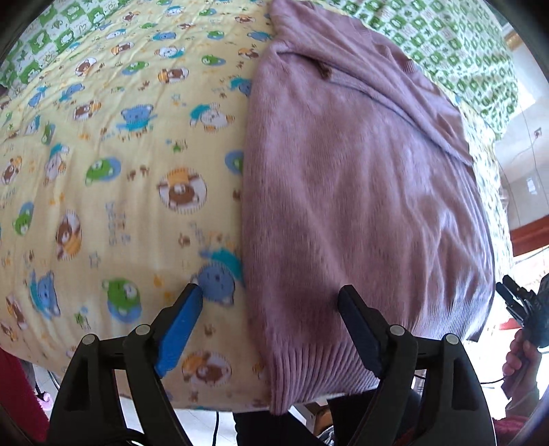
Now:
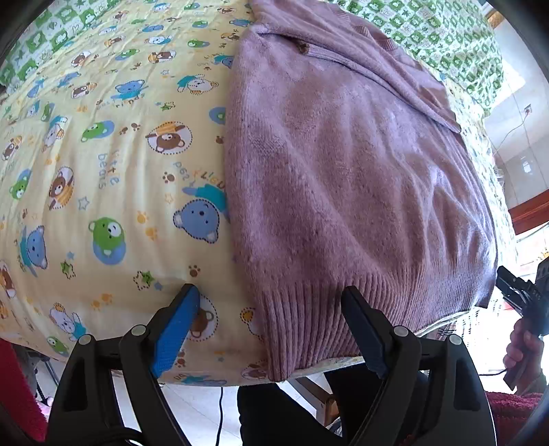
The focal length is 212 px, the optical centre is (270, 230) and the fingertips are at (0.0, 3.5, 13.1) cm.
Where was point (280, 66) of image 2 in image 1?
[301, 97]
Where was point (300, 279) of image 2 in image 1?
[307, 343]
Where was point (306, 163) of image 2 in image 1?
[324, 228]
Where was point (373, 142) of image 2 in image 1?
[390, 193]
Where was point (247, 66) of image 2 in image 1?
[268, 101]
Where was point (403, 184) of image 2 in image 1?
[413, 241]
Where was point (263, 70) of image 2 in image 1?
[283, 105]
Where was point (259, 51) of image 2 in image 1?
[280, 79]
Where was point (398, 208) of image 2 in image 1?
[404, 268]
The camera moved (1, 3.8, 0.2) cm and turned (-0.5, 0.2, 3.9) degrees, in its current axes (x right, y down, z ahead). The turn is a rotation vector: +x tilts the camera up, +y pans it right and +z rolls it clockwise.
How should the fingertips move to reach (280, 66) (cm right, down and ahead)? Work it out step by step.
In image 1: (301, 97)
Lens distortion: too large to triangulate
Depth ≈ 16.0 cm
Right of the camera ≈ 1.0 cm
Down from the camera ≈ -15.9 cm
Offset = (right, down, depth) − fingertips = (1.0, -15.9, 16.0) − (0.0, 3.5, 13.1) = (1.0, -19.4, 2.9) cm
If I closed now, would that point be between the fingertips? no
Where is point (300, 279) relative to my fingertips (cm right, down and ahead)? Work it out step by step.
In image 1: (307, 343)
Lens distortion: too large to triangulate
Depth ≈ 11.3 cm
Right of the camera = (x − centre x) × depth / focal length = (300 − 270) × 11.3 / 212 = 1.6 cm
Down from the camera = (y − centre y) × depth / focal length = (279 − 230) × 11.3 / 212 = 2.6 cm
Offset = (right, down, depth) − fingertips = (1.6, 2.6, 11.3) − (0.0, 3.5, 13.1) = (1.6, -0.9, -1.8) cm
If I closed now, would that point be between the fingertips? maybe
